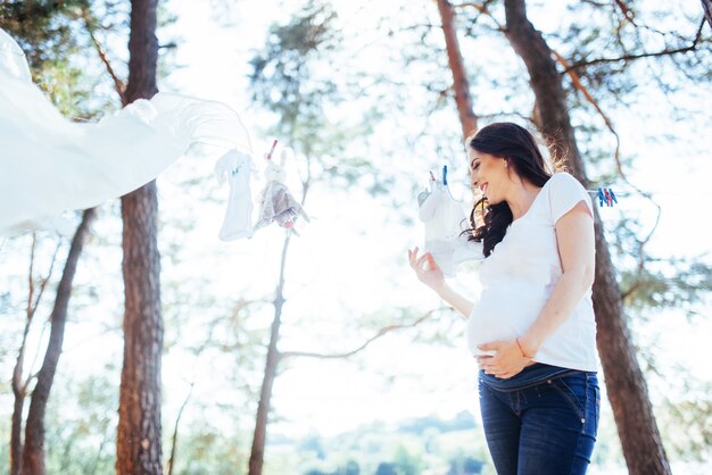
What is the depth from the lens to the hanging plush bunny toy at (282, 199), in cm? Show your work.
Edges: (270, 159), (270, 225)
Actual size parallel to the image plane ≈ 22.7 cm
Apparent size = 225 − 159 = 66 px
Focal length ≈ 600 px
Distance from the camera = focal length × actual size / apparent size = 600 × 22.7 / 66 = 206.4 cm
